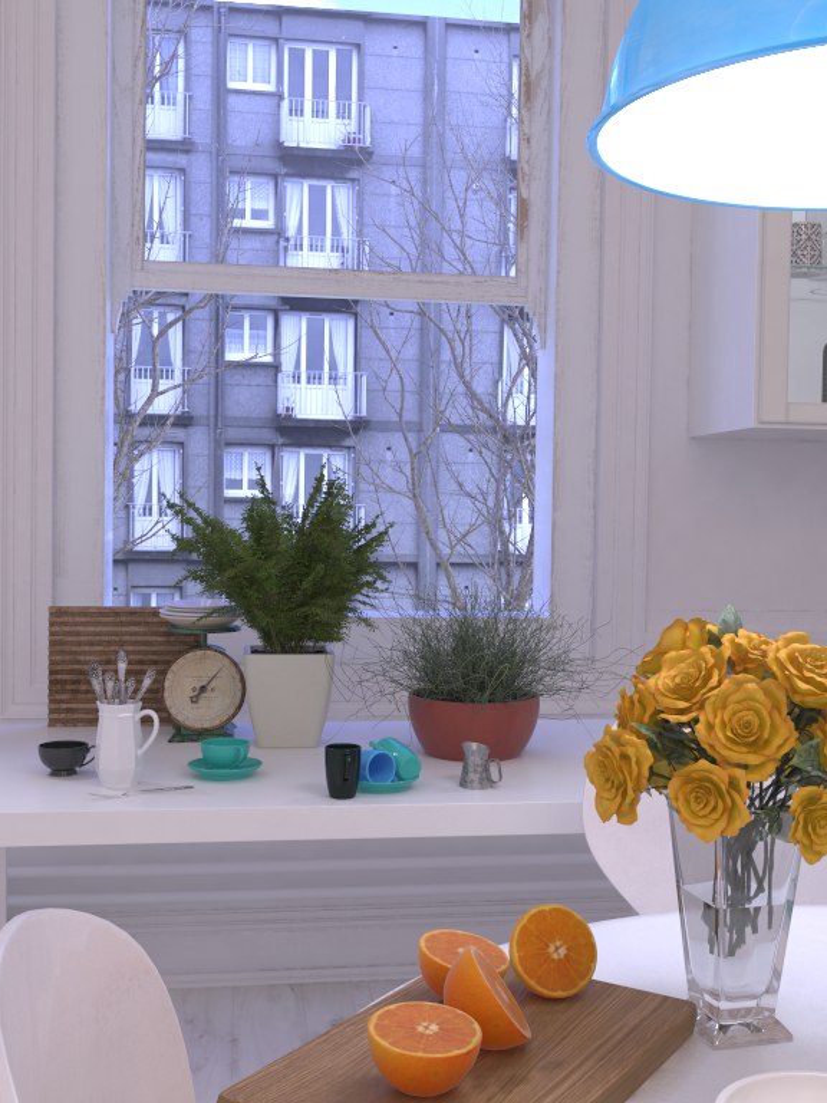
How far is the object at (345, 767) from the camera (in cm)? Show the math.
Opposite edges: (342, 743), (342, 799)
Actual size ≈ 8.5 cm
Apparent size = 799 − 743 = 56 px
Focal length ≈ 1270 px
Distance from the camera = focal length × actual size / apparent size = 1270 × 8.5 / 56 = 192.8 cm
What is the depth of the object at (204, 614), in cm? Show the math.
Opposite edges: (159, 614), (238, 615)
Actual size ≈ 15.2 cm
Apparent size = √((238 − 159)² + (615 − 614)²) = 79 px
Distance from the camera = focal length × actual size / apparent size = 1270 × 15.2 / 79 = 244.4 cm
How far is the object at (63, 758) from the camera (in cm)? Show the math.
Opposite edges: (39, 757), (95, 757)
Actual size ≈ 9.0 cm
Apparent size = 95 − 39 = 56 px
Distance from the camera = focal length × actual size / apparent size = 1270 × 9.0 / 56 = 204.1 cm
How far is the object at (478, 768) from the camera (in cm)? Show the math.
Opposite edges: (480, 743), (480, 789)
Actual size ≈ 7.4 cm
Apparent size = 789 − 743 = 46 px
Distance from the camera = focal length × actual size / apparent size = 1270 × 7.4 / 46 = 204.3 cm
